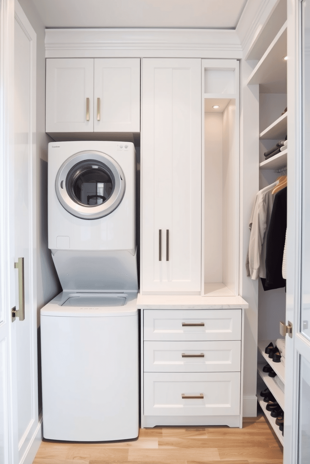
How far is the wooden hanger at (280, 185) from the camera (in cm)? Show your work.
Endpoints: (283, 175), (275, 193)
Physical span ≈ 11.8 cm
Apparent span = √((283 − 275)² + (193 − 175)²) = 20 px
Focal length ≈ 310 px
Depth = focal length × physical span / apparent span = 310 × 11.8 / 20 = 182.9 cm
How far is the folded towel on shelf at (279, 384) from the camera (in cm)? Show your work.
Endpoints: (274, 377), (284, 390)
Physical span ≈ 10.3 cm
Apparent span = √((284 − 274)² + (390 − 377)²) = 16 px
Depth = focal length × physical span / apparent span = 310 × 10.3 / 16 = 199.6 cm
